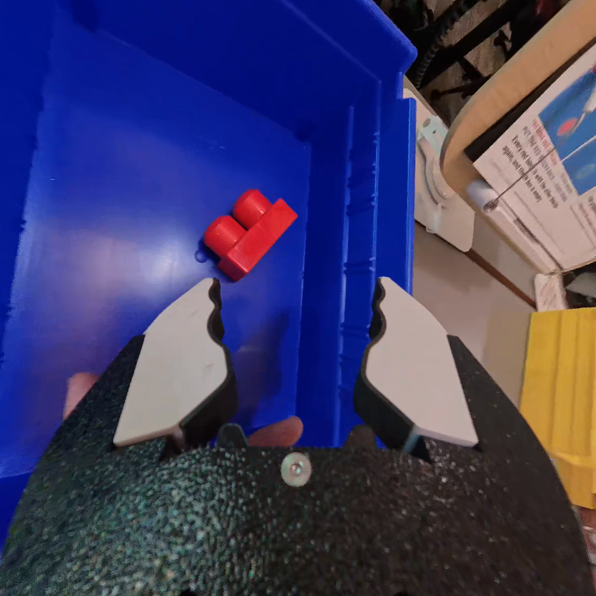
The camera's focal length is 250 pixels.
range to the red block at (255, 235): 17 centimetres
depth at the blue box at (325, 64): 17 centimetres
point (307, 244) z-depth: 23 centimetres
